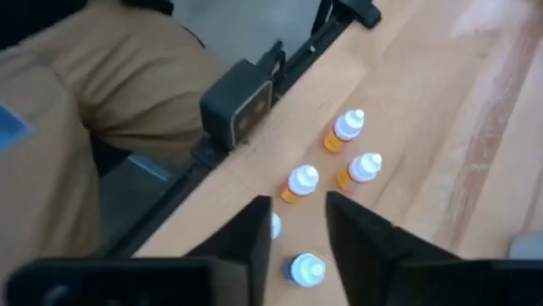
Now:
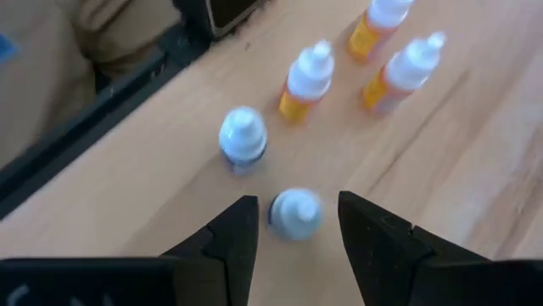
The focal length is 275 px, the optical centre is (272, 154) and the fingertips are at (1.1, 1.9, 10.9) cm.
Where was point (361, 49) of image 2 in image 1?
[332, 147]
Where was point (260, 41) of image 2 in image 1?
[263, 145]
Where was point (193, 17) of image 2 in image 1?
[215, 134]
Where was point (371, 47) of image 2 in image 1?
[339, 147]
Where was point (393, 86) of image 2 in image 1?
[355, 179]
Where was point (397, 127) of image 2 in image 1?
[362, 199]
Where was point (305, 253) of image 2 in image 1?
[315, 295]
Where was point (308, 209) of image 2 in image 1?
[314, 267]
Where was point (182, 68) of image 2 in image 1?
[211, 169]
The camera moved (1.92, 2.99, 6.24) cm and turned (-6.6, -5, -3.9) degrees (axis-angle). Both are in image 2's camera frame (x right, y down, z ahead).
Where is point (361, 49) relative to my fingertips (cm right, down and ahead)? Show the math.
Match in image 1: (332, 147)
Lens distortion: small
Corrected for the turn = (332, 147) rotated by (6.6, 5, 3.9) degrees = (360, 120)
Shift in y = 120 - 49 = 71 px
Pixels from centre = 120 - 154 = -34 px
Depth = (focal length * move down - pixels from centre * move ahead) / shift = (275 * 2.99 - (-34) * 6.24) / 71 = (822.25 - (-212.16)) / 71 = 1034.41 / 71 = 14.6 cm
Right of the camera = (x - centre x) * depth / focal length = (361 - 272) * 14.6 / 275 = 4.7 cm
Down from the camera = (y - centre y) * depth / focal length = (49 - 154) * 14.6 / 275 = -5.6 cm
Offset = (right, down, depth) - fingertips = (4.7, -5.6, 14.6) - (1.1, 1.9, 10.9) = (3.6, -7.5, 3.7) cm
Between the fingers? no
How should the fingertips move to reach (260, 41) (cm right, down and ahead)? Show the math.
Match in image 1: (263, 145)
Lens distortion: small
Corrected for the turn = (263, 145) rotated by (6.6, 5, 3.9) degrees = (289, 113)
Shift in y = 113 - 41 = 72 px
Pixels from centre = 113 - 154 = -41 px
Depth = (focal length * move down - pixels from centre * move ahead) / shift = (275 * 2.99 - (-41) * 6.24) / 72 = (822.25 - (-255.84)) / 72 = 1078.09 / 72 = 15.0 cm
Right of the camera = (x - centre x) * depth / focal length = (260 - 272) * 15.0 / 275 = -0.7 cm
Down from the camera = (y - centre y) * depth / focal length = (41 - 154) * 15.0 / 275 = -6.2 cm
Offset = (right, down, depth) - fingertips = (-0.7, -6.2, 15.0) - (1.1, 1.9, 10.9) = (-1.8, -8.1, 4.1) cm
Between the fingers? no
